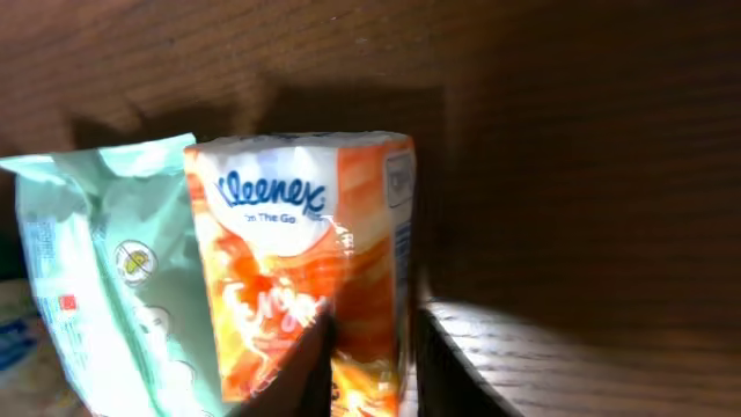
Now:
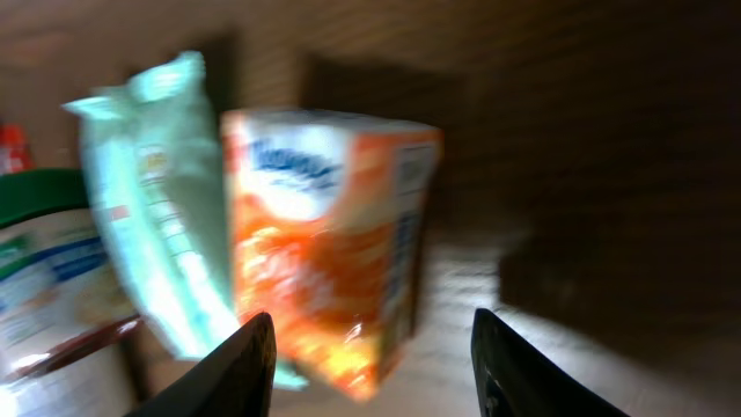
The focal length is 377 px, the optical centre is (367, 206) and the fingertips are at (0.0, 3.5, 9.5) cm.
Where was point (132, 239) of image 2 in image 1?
[88, 335]
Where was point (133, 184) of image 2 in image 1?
[98, 276]
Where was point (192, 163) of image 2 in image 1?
[178, 255]
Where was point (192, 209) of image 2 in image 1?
[179, 310]
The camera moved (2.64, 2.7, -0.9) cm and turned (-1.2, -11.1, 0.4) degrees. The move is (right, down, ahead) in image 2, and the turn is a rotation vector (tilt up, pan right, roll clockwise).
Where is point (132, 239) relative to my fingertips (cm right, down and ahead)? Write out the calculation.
In image 1: (88, 335)
Lens distortion: small
With the camera's turn undone = (88, 335) rotated by (1.2, 11.1, -0.4) degrees = (190, 314)
Disparity in y = 314 - 239 = 75 px
Pixels from centre = 314 - 206 = 108 px
Depth = (focal length * move down - pixels from centre * move ahead) / disparity = (377 * 2.7 - 108 * (-0.9)) / 75 = (1017.9 - (-97.2)) / 75 = 1115.1 / 75 = 14.9 cm
Right of the camera = (x - centre x) * depth / focal length = (132 - 367) * 14.9 / 377 = -9.3 cm
Down from the camera = (y - centre y) * depth / focal length = (239 - 206) * 14.9 / 377 = 1.3 cm
Offset = (right, down, depth) - fingertips = (-9.3, 1.3, 14.9) - (0.0, 3.5, 9.5) = (-9.3, -2.2, 5.4) cm
Would closing now pinch that exact spot? no
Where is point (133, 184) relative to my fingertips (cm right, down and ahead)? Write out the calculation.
In image 1: (98, 276)
Lens distortion: small
With the camera's turn undone = (98, 276) rotated by (1.2, 11.1, -0.4) degrees = (197, 262)
Disparity in y = 262 - 184 = 78 px
Pixels from centre = 262 - 206 = 56 px
Depth = (focal length * move down - pixels from centre * move ahead) / disparity = (377 * 2.7 - 56 * (-0.9)) / 78 = (1017.9 - (-50.4)) / 78 = 1068.3 / 78 = 13.7 cm
Right of the camera = (x - centre x) * depth / focal length = (133 - 367) * 13.7 / 377 = -8.5 cm
Down from the camera = (y - centre y) * depth / focal length = (184 - 206) * 13.7 / 377 = -0.8 cm
Offset = (right, down, depth) - fingertips = (-8.5, -0.8, 13.7) - (0.0, 3.5, 9.5) = (-8.5, -4.3, 4.2) cm
Would closing now pinch that exact spot? no
